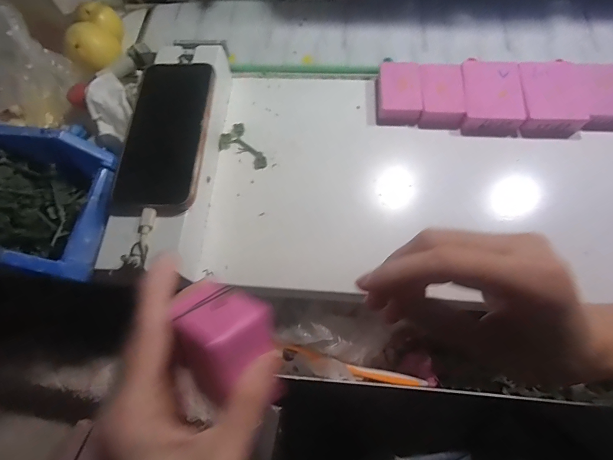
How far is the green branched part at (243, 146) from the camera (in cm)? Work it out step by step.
Edge pixels: (233, 124), (263, 169)
True size ≈ 5.8 cm
Apparent size = √((263 − 233)² + (169 − 124)²) = 54 px
Focal length ≈ 340 px
Distance from the camera = focal length × true size ÷ apparent size = 340 × 5.8 ÷ 54 = 36.5 cm
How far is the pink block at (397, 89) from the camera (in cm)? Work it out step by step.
Edge pixels: (399, 62), (399, 125)
True size ≈ 7.1 cm
Apparent size = 125 − 62 = 63 px
Distance from the camera = focal length × true size ÷ apparent size = 340 × 7.1 ÷ 63 = 38.3 cm
